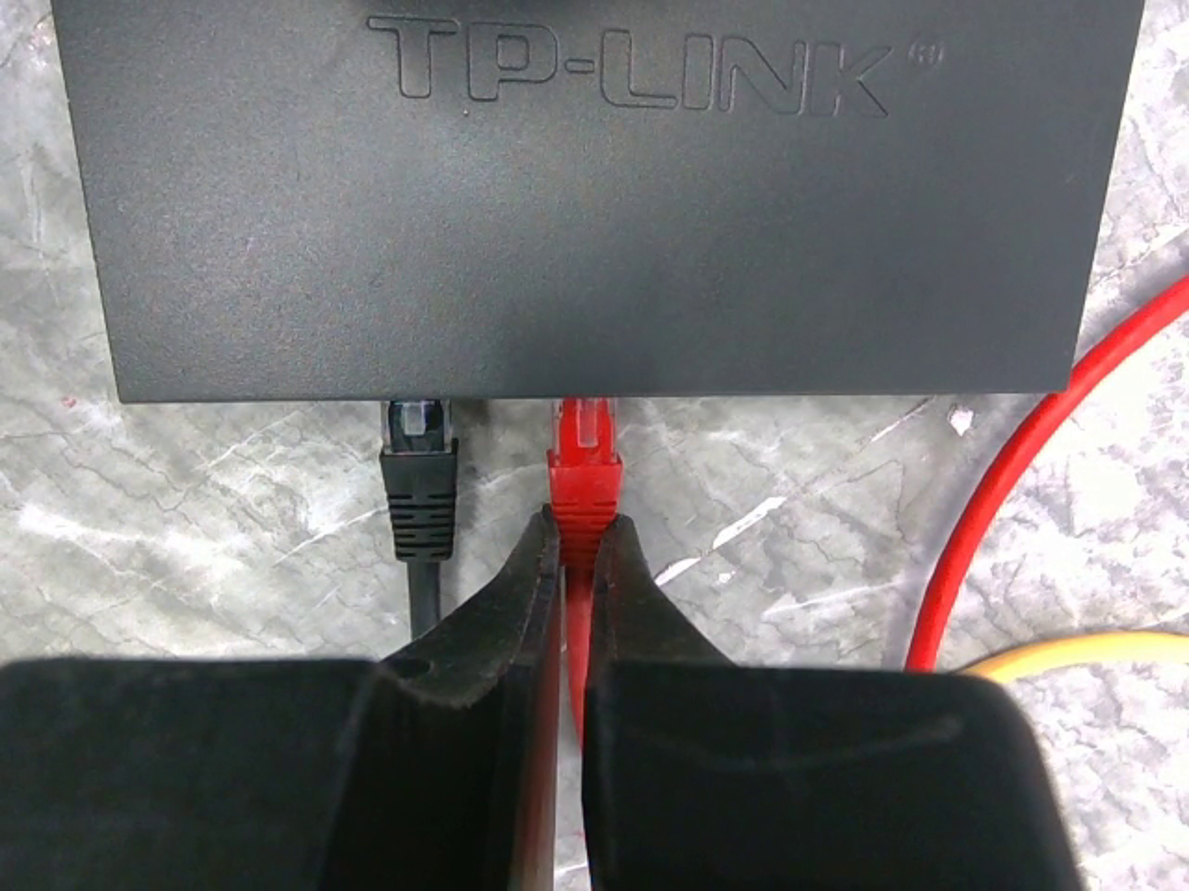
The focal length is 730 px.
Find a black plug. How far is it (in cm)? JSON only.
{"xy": [418, 474], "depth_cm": 13.3}
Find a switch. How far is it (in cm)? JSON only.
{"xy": [595, 206], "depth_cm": 11.0}
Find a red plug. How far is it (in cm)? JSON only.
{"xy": [586, 455], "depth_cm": 13.2}
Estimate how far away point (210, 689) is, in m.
0.03
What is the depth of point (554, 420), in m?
0.14
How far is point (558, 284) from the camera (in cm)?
11.3
